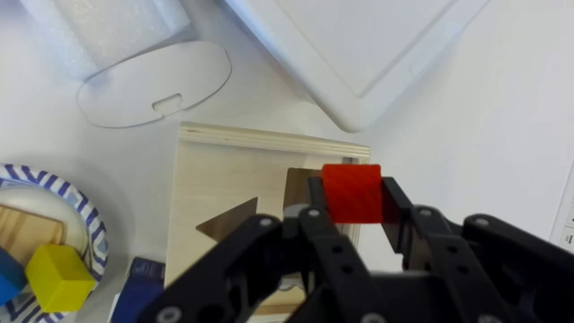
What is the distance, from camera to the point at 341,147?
9.66 inches

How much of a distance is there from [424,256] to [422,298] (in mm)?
20

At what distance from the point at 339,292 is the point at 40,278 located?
11.98 inches

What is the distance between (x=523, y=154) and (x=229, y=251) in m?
0.54

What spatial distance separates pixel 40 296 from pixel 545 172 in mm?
655

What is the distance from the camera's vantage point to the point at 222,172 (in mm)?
225

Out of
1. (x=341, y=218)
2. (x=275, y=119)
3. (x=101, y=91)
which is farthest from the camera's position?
(x=275, y=119)

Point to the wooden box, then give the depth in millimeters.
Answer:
(246,175), 231 millimeters

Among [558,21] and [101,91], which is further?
[558,21]

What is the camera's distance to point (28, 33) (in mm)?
289

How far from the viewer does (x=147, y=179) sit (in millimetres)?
336

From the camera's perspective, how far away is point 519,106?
1.569 ft

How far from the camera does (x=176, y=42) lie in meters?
0.33

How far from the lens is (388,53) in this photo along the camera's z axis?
26.4cm

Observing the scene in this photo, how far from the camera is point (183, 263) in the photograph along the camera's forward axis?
0.23m

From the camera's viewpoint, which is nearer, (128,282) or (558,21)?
(128,282)

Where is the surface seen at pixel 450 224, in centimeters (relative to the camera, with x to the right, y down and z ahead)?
(6.3, 2.4, 13.0)

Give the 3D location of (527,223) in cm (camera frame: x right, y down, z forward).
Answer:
(37.1, 9.5, 51.6)
